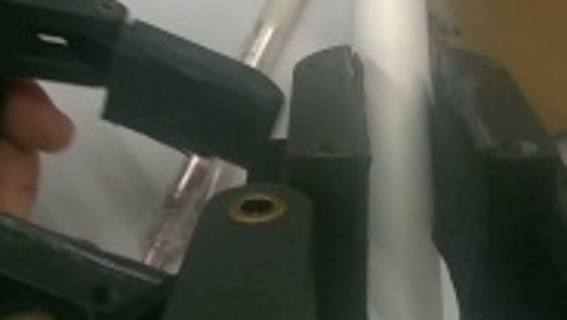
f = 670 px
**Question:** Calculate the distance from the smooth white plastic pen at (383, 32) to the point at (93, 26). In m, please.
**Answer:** Approximately 0.075 m.

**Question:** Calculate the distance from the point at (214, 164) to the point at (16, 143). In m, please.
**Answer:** Approximately 0.054 m.

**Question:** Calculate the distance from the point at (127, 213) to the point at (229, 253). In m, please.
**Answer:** Approximately 0.152 m.

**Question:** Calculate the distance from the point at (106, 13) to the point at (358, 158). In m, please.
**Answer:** Approximately 0.097 m.

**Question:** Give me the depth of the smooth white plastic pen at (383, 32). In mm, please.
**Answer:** Approximately 99 mm.

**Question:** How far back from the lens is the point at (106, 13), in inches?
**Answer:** Approximately 5.9 in.

